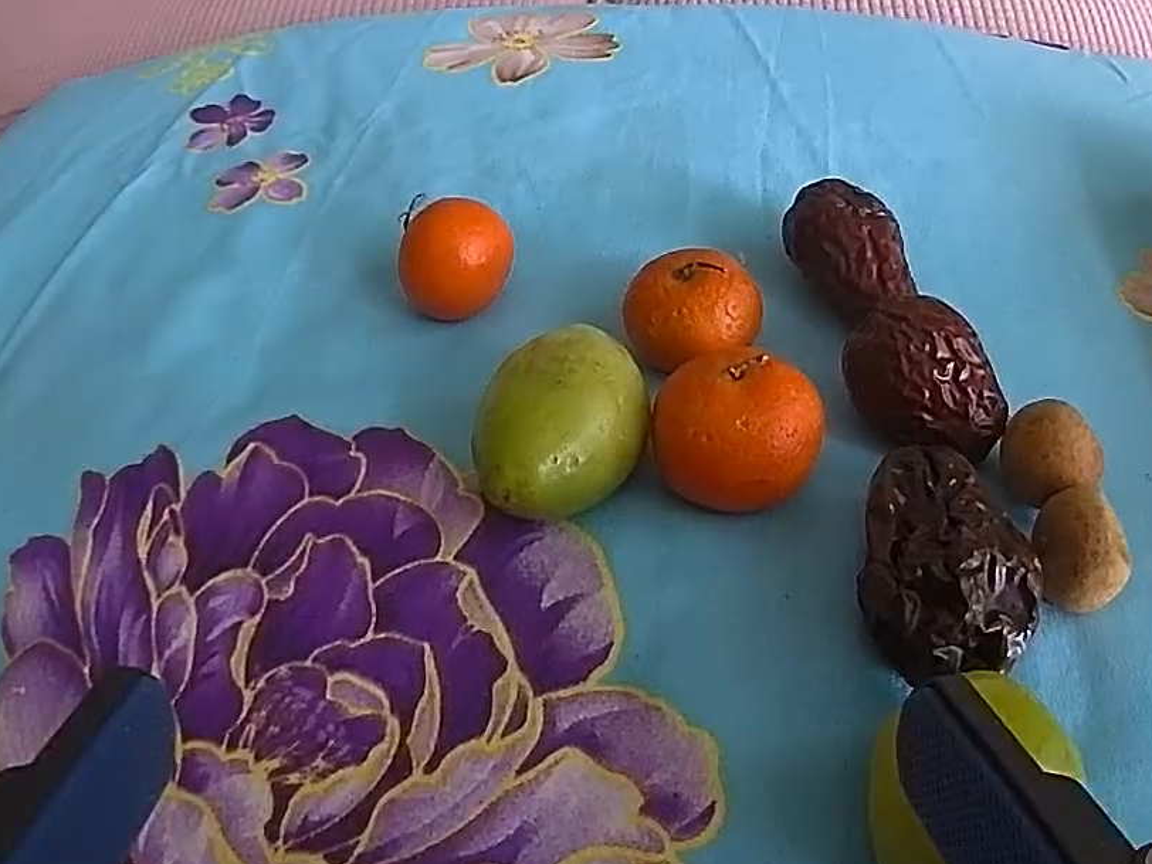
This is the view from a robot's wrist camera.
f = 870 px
The green mango-shaped fruit at (x=565, y=402) lies at a distance from the smooth yellow-green oval fruit at (x=911, y=863) of about 116 millimetres.
For the orange at (x=738, y=414), the width is 38 millimetres.
Weighing the green mango-shaped fruit at (x=565, y=402) against the smooth yellow-green oval fruit at (x=911, y=863) for camera distance, the nearer is the smooth yellow-green oval fruit.
Side to side, the width of the green mango-shaped fruit at (x=565, y=402) is about 38 millimetres.
